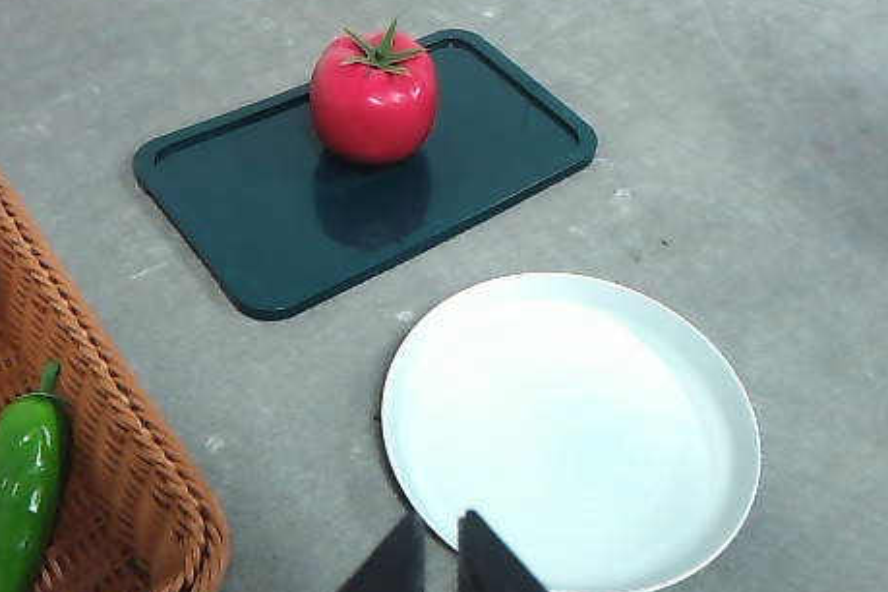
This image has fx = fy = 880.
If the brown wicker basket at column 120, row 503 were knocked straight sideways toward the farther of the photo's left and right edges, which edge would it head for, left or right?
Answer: Right
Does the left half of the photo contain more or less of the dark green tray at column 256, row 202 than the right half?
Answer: More
